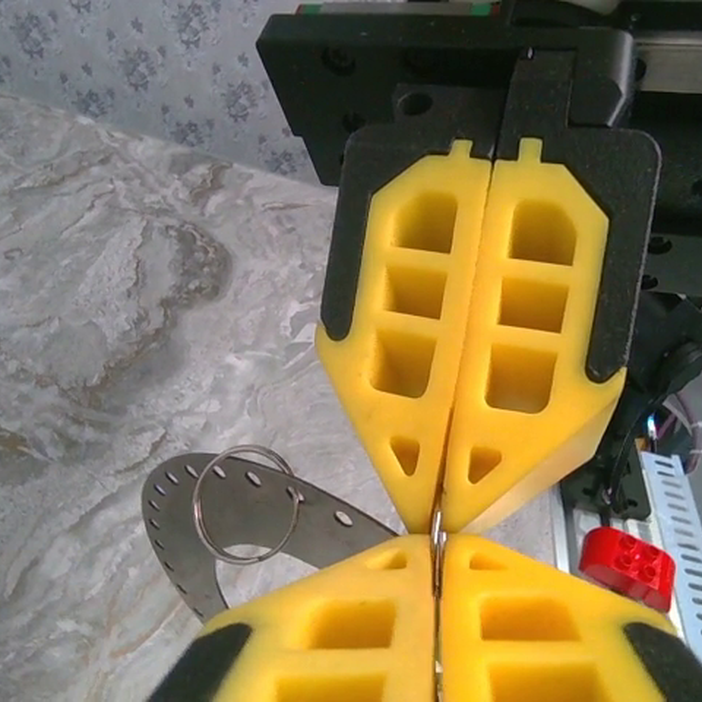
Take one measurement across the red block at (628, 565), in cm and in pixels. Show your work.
Physical span ≈ 6.1 cm
Endpoints: (583, 545), (671, 585)
Span in pixels = √((671 - 583)² + (585 - 545)²) = 97 px
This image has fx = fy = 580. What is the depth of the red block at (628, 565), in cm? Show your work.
Distance from the camera = focal length · physical span / span in pixels = 580 · 6.1 / 97 = 36.5 cm
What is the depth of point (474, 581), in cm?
7.3
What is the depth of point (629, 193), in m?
0.089
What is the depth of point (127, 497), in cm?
33.1
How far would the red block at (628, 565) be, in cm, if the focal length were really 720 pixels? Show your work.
Distance from the camera = focal length · physical span / span in pixels = 720 · 6.1 / 97 = 45.3 cm
